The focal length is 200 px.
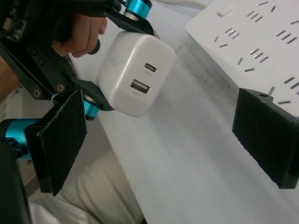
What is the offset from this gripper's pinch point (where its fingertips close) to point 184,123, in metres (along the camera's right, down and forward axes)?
(0.033, 0.007, 0.116)

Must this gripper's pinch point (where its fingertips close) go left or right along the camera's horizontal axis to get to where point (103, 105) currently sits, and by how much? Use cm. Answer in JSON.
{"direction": "left", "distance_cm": 3.7}

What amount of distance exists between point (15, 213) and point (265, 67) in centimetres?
19.3

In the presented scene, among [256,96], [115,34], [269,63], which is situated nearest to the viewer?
[256,96]

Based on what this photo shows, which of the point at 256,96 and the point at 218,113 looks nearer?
the point at 256,96

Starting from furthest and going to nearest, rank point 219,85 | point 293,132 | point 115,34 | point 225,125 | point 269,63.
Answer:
point 115,34 > point 219,85 > point 225,125 > point 269,63 > point 293,132

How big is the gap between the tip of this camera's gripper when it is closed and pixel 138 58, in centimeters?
3.9

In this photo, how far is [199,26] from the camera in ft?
0.785

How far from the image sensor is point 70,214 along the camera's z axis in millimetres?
385

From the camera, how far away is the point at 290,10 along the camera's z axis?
18.5 cm

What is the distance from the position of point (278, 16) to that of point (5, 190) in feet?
0.770

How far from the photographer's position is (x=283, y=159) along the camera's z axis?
0.255 ft

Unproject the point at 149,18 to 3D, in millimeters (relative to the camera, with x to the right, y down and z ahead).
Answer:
(1, -166, 357)

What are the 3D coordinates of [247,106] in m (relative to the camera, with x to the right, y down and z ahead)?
(0.047, -0.002, 0.098)

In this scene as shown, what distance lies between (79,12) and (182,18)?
19.5 cm

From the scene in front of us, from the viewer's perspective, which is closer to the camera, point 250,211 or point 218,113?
point 250,211

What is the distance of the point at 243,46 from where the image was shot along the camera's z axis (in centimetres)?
19.5

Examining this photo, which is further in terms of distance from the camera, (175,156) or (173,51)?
(175,156)

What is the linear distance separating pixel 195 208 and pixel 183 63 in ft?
0.569

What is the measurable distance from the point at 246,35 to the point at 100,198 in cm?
37.0

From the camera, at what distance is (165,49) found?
0.118 metres

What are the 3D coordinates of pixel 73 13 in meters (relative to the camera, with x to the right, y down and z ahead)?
(-0.072, -0.093, 0.188)

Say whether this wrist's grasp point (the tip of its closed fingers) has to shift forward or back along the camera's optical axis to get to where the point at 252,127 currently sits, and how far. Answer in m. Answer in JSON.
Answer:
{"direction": "back", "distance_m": 0.017}

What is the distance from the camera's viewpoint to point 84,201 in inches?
15.81

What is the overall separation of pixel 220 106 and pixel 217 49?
60 mm

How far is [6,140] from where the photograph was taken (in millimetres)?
78

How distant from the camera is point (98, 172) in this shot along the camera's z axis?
0.419 m
